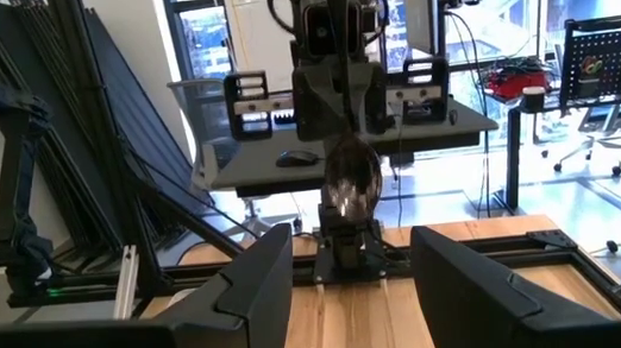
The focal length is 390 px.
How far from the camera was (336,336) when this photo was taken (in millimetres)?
547

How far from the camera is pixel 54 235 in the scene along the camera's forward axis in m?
2.82

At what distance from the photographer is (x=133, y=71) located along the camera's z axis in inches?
127.26

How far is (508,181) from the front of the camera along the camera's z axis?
8.333 feet

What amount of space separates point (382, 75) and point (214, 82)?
1.96 meters

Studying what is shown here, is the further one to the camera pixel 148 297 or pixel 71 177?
pixel 71 177

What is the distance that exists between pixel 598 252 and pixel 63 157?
3280 mm

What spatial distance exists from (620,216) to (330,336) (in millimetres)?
2565

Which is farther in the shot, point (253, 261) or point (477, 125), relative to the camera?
point (477, 125)

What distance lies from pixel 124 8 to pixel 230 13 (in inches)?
34.11

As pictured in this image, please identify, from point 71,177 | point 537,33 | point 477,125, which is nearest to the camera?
point 477,125

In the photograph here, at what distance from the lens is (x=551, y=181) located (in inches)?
115.36

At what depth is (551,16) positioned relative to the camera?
3109 millimetres

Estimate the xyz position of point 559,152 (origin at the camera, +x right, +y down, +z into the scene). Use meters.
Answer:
(2.146, -0.184, 3.211)

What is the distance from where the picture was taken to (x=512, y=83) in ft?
7.61

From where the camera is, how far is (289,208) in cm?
283.2

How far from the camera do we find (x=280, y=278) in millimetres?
80

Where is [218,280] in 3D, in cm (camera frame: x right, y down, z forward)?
(-1.7, 1.9, 7.1)

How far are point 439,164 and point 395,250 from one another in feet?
9.89

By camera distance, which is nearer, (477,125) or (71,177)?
(477,125)

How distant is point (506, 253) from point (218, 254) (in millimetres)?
546

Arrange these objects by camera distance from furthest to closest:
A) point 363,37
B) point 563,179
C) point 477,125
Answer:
1. point 563,179
2. point 477,125
3. point 363,37

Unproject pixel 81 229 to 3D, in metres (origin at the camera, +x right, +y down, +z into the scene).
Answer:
(-1.644, 0.402, 2.815)
